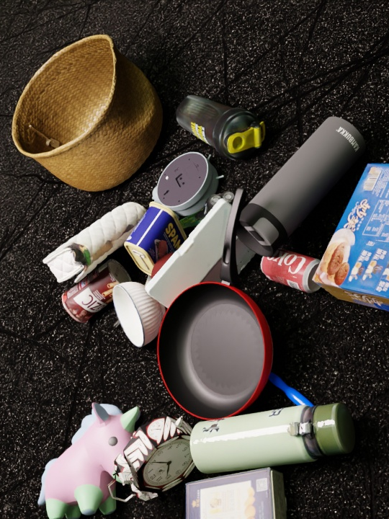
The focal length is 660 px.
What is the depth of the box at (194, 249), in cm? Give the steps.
Edges: (232, 205), (151, 297)
True span across the view ≈ 20.2 cm
Apparent span = √((232 − 151)² + (297 − 205)²) = 123 px
Distance = focal length × true span ÷ apparent span = 660 × 20.2 ÷ 123 = 108.4 cm
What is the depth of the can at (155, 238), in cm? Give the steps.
Edges: (175, 213), (131, 257)
True span across the view ≈ 11.3 cm
Apparent span = √((175 − 131)² + (257 − 213)²) = 62 px
Distance = focal length × true span ÷ apparent span = 660 × 11.3 ÷ 62 = 120.3 cm
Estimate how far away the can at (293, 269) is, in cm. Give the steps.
Edges: (261, 270), (320, 286)
True span across the view ≈ 9.6 cm
Apparent span = √((320 − 261)² + (286 − 270)²) = 61 px
Distance = focal length × true span ÷ apparent span = 660 × 9.6 ÷ 61 = 103.9 cm
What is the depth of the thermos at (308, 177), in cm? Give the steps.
Edges: (354, 126), (245, 245)
True span across the view ≈ 25.7 cm
Apparent span = √((354 − 245)² + (245 − 126)²) = 161 px
Distance = focal length × true span ÷ apparent span = 660 × 25.7 ÷ 161 = 105.4 cm
